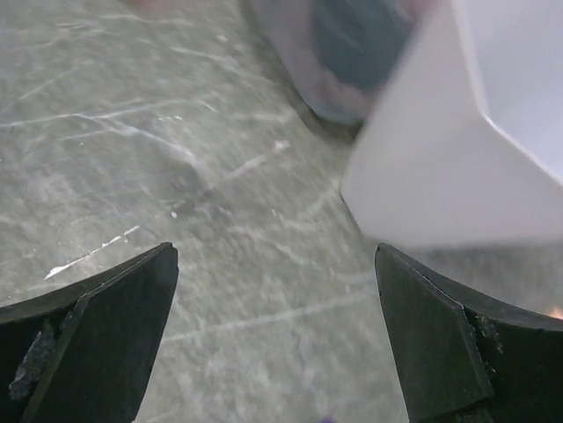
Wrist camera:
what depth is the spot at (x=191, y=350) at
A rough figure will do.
approx. 38 centimeters

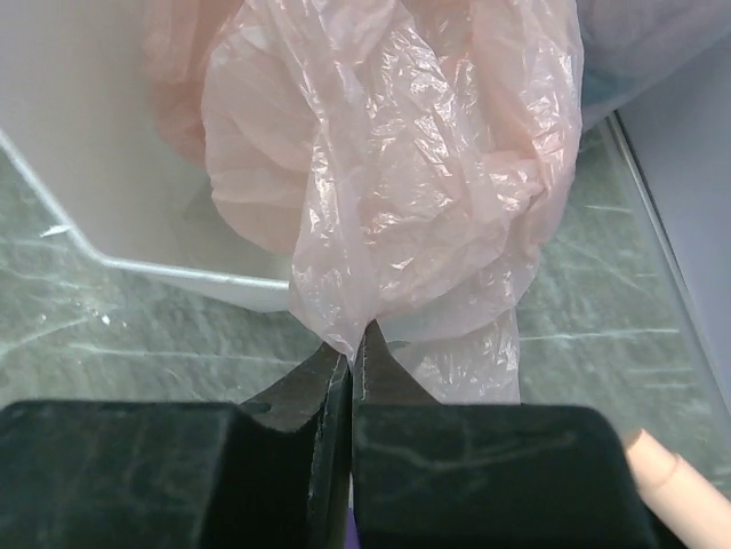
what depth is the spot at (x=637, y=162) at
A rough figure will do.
approx. 56 centimeters

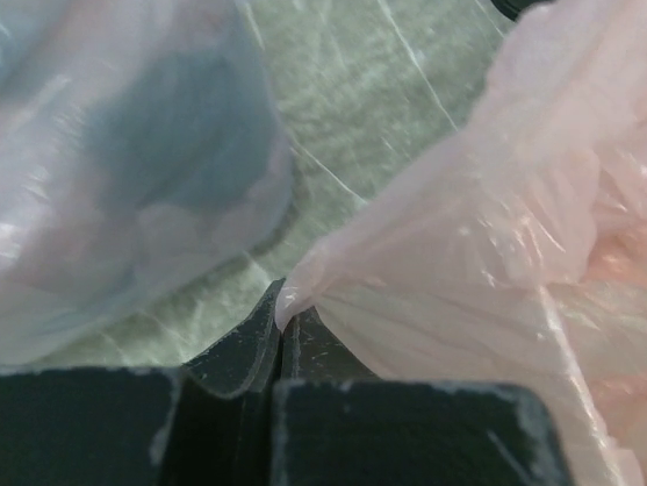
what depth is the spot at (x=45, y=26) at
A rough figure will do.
approx. 16 centimeters

